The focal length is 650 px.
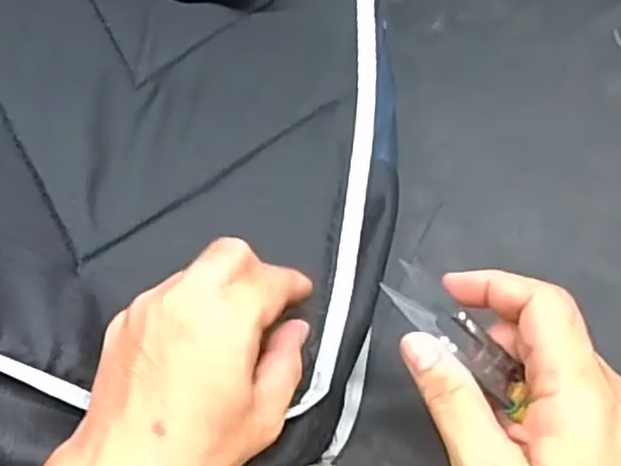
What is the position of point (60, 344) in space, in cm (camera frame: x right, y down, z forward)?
(-13.4, 6.1, 32.8)

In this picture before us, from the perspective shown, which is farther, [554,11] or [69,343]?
[554,11]

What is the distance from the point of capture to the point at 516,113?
1.703 feet

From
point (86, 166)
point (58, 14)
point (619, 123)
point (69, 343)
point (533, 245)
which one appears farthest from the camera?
point (619, 123)

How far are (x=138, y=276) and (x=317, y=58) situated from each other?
194mm

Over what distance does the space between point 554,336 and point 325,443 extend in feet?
0.455

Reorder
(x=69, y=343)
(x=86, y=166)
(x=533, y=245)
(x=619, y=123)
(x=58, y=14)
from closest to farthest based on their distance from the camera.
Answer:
(x=69, y=343), (x=86, y=166), (x=58, y=14), (x=533, y=245), (x=619, y=123)

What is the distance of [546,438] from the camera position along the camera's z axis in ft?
0.947

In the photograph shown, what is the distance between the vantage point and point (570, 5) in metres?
0.564

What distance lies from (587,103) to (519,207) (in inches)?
4.03

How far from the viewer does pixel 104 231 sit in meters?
0.374

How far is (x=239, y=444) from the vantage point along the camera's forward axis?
0.298 metres

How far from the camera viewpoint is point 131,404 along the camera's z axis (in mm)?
280

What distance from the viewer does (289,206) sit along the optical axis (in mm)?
401

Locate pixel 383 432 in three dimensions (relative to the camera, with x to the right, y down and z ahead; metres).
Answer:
(0.038, 0.115, 0.402)

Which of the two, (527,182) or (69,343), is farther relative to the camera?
(527,182)

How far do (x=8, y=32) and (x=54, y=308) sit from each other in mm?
202

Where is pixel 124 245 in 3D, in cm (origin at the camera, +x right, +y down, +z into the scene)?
(-11.2, 0.8, 37.5)

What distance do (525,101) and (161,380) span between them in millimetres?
363

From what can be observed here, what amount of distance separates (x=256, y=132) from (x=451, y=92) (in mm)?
176

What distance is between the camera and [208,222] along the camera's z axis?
39.1 cm

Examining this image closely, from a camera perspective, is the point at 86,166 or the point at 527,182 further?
the point at 527,182

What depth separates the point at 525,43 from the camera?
21.56 inches
